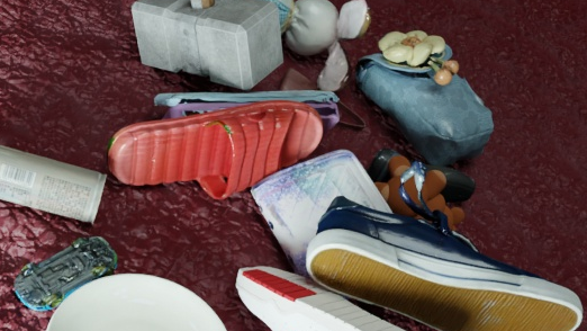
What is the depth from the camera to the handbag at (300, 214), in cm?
115.8
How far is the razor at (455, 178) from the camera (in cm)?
126.6
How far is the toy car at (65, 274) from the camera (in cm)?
101.8
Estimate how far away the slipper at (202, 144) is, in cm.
113.8
